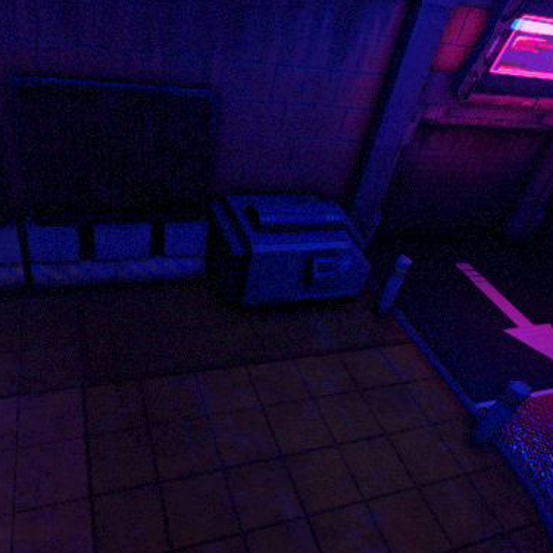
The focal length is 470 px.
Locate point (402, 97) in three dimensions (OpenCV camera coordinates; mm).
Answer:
(1832, -2618, 7241)

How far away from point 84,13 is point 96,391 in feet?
14.3

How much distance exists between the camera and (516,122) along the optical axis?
9.41 metres

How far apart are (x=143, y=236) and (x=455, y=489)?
5.19 metres

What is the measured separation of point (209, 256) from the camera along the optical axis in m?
7.39

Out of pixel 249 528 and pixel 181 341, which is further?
pixel 181 341

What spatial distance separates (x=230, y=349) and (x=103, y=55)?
158 inches

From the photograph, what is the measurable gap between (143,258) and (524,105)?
658 centimetres

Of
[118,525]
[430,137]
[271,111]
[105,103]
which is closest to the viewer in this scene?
[118,525]

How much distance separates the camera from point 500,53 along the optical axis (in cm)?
720

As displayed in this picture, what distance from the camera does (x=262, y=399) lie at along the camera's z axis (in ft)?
19.2

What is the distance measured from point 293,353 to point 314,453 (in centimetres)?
157

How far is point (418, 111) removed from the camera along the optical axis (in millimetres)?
7995

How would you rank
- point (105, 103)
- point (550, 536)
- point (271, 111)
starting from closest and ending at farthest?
point (550, 536) → point (105, 103) → point (271, 111)

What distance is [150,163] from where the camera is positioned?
22.2 ft

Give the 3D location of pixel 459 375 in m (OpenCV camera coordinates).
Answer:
(2.75, 1.53, 7.23)

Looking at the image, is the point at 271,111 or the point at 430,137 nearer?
the point at 271,111

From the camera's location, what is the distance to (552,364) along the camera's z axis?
7.92 metres

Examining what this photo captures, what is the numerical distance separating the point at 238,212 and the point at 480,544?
5.01 m

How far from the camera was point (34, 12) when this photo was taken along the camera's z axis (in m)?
5.21

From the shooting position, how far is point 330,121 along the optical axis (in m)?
7.39

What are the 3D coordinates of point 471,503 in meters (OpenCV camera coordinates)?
(2.18, 2.57, 5.29)

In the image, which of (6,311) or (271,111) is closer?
(6,311)
